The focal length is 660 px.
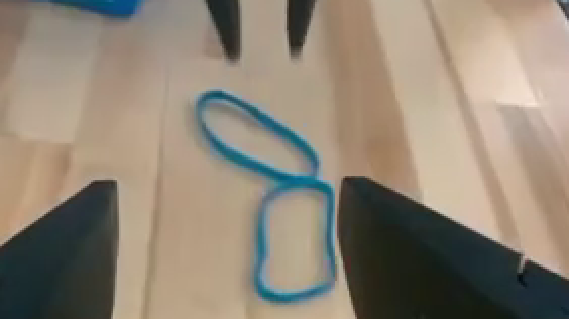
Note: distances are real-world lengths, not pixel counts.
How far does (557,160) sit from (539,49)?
0.103 metres

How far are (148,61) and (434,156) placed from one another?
167 mm

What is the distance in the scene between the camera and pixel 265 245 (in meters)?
0.307

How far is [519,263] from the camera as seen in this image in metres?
0.081

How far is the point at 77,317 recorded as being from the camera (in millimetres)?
76

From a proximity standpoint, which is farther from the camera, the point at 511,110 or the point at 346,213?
the point at 511,110

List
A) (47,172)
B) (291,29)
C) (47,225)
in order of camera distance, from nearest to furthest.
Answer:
(47,225)
(291,29)
(47,172)

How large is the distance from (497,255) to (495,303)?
13mm

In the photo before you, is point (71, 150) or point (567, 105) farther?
point (567, 105)

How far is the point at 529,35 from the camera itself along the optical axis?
0.465 m

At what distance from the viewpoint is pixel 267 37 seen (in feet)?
1.343

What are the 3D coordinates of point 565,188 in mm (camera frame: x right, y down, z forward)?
(145, 14, 372)

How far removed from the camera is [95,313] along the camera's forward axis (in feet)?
0.281

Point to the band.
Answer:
(265,192)

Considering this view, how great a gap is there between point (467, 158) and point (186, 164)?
0.152 metres

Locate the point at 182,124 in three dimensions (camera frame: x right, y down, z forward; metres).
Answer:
(-0.055, -0.019, 0.346)

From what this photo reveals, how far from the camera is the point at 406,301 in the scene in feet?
0.289

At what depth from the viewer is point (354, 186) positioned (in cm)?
10.7
